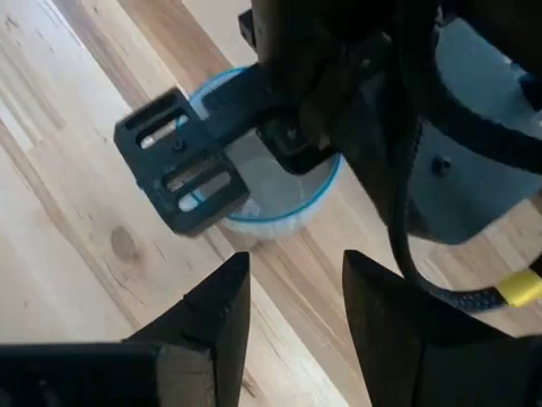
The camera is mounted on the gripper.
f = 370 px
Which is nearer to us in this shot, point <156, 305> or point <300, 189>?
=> point <300, 189>
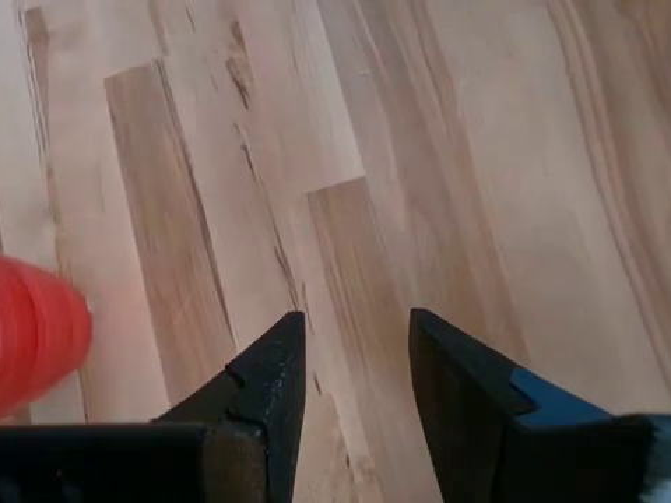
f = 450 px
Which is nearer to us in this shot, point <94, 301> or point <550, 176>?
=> point <550, 176>
